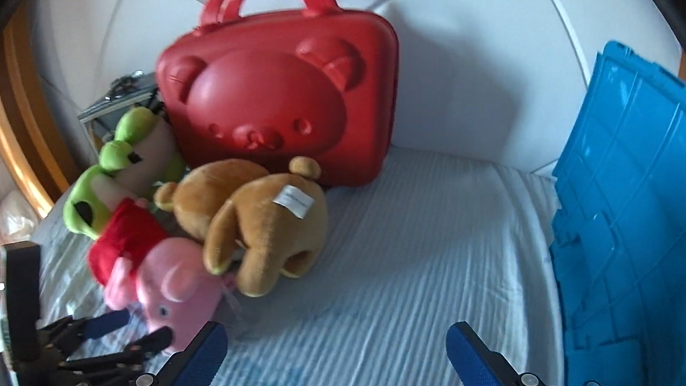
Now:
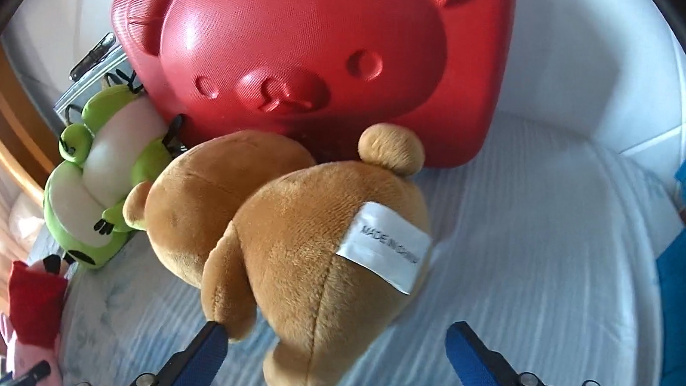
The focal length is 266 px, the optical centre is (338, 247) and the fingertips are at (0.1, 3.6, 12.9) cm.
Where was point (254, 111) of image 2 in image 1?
[242, 148]
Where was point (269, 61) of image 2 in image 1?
[252, 120]
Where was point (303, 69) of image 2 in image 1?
[270, 127]
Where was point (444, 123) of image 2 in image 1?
[347, 157]
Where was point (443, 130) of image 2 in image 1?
[347, 161]
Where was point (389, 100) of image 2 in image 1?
[315, 145]
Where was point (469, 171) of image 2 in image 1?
[377, 189]
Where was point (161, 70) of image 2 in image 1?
[187, 114]
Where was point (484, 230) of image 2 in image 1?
[382, 226]
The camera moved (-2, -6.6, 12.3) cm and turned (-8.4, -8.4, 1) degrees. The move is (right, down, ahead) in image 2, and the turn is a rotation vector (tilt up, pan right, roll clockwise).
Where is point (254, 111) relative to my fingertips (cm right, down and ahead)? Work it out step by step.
Same point in image 1: (242, 148)
Lens distortion: too large to triangulate
Estimated depth ~ 17.1 cm
Right of the camera ~ -6.2 cm
Down from the camera ~ -10.0 cm
From the fingertips = (right, down, depth) - fingertips = (-6.2, -10.0, 17.1) - (0.1, 3.6, 12.9) = (-6.3, -13.6, 4.2) cm
Between the fingers? no
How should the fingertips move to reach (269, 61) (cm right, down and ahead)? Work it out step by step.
Same point in image 1: (252, 120)
Lens distortion: too large to triangulate
Estimated depth ~ 13.5 cm
Right of the camera ~ -4.3 cm
Down from the camera ~ -11.8 cm
From the fingertips = (right, down, depth) - fingertips = (-4.3, -11.8, 13.5) - (0.1, 3.6, 12.9) = (-4.4, -15.4, 0.6) cm
Between the fingers? no
